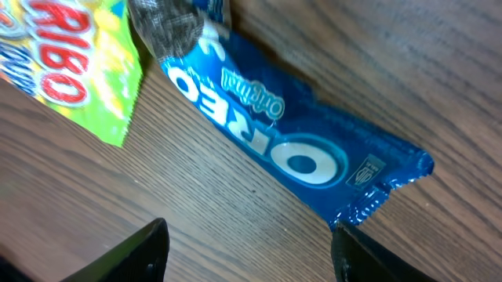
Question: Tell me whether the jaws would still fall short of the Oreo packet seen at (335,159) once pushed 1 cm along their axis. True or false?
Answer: True

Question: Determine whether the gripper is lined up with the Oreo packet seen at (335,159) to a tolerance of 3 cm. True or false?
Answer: False

